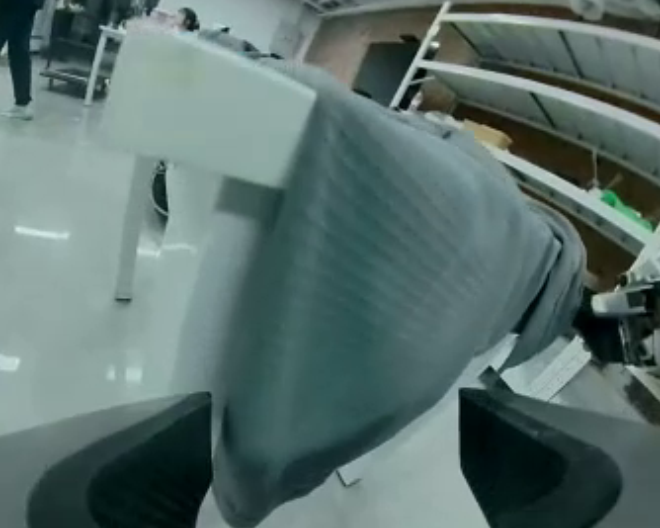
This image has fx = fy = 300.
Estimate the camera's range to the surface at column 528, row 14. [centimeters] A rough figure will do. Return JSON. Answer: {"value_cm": 183}
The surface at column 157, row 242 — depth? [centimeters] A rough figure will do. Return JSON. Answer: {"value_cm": 123}
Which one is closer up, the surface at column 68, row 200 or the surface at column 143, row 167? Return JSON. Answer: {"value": "surface at column 143, row 167"}
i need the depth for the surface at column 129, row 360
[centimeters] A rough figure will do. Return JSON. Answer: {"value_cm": 76}
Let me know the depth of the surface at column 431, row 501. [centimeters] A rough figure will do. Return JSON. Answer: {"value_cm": 71}
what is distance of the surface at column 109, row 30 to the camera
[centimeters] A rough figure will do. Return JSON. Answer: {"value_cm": 191}
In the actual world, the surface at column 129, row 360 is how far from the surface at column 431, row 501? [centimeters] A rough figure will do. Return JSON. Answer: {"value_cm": 96}
